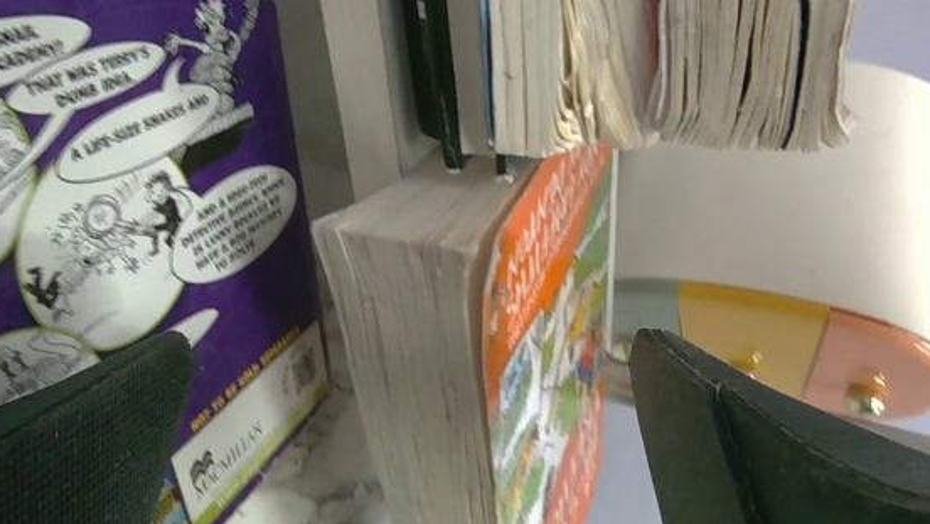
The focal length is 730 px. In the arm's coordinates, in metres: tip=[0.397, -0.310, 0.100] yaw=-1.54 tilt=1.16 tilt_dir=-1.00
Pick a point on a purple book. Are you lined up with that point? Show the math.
Purple book: at (7, 95)
Going straight down, the gripper lands at: (176, 284)
Gap right in the picture ~ -0.031 m
Gap up in the picture ~ 0.051 m
Picture right, in the arm's axes = (cos(yaw), sin(yaw)) = (cos(-1.54), sin(-1.54)) = (0.031, -1.000)
Picture up, in the arm's axes = (-sin(yaw), cos(yaw)) = (1.000, 0.031)
Move = gap right * picture right + gap up * picture up = -0.031 * (0.031, -1.000) + 0.051 * (1.000, 0.031) = (0.050, 0.033) m
New position = tip + move = (0.397, -0.310) + (0.050, 0.033) = (0.447, -0.277) m
Distance to move = sqrt(0.050**2 + 0.033**2) = 0.060 m
Lined up (within 0.02 m)? 0.060 >= 0.02, so no
